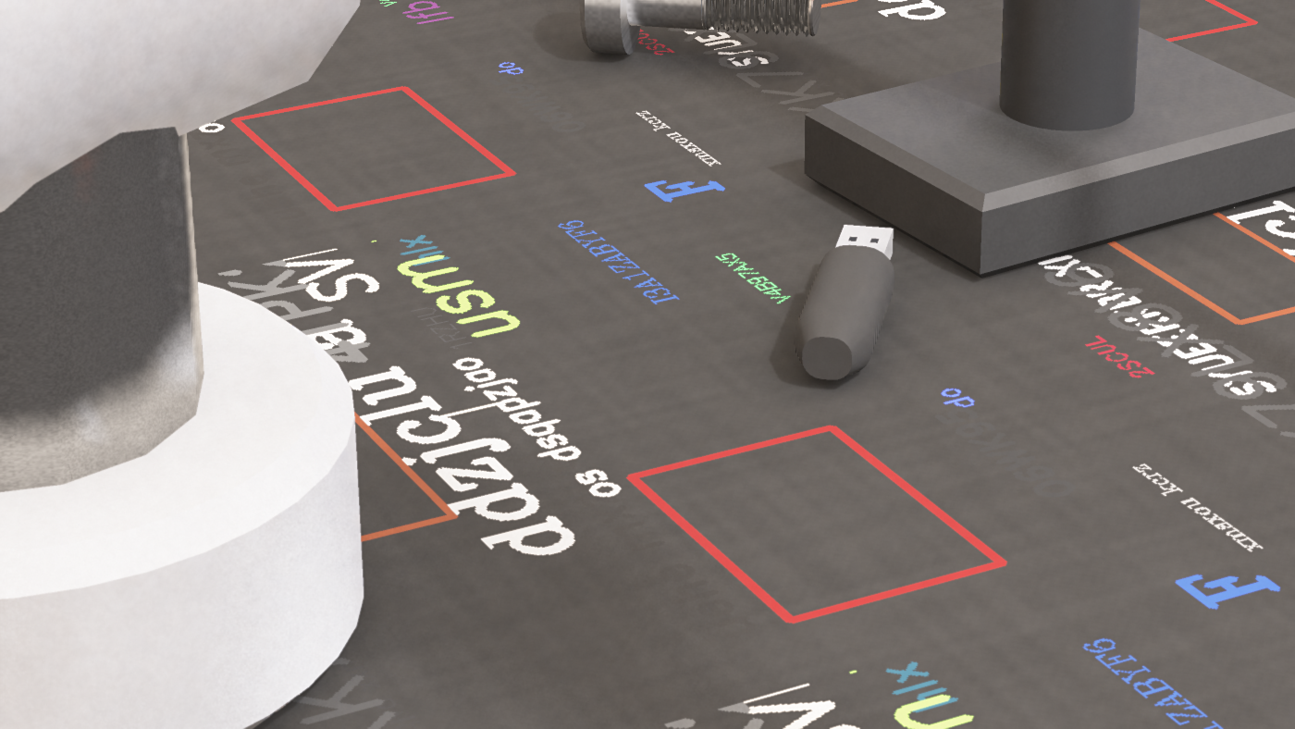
What's farther from the viewpoint: the surface at (79, 611) or the surface at (551, 421)? surface at (551, 421)
Find the distance between the surface at (131, 298) and the camera. Answer in centimeters. Just the number. 42.8
Depth-wise, the surface at (505, 129) or the surface at (116, 205): which comes first? surface at (116, 205)
Please identify which of the surface at (271, 620) and the surface at (445, 302) is nearest the camera. surface at (271, 620)
What's the distance between the surface at (79, 611) and the surface at (131, 298), in centimeters? Just the number. 4.0
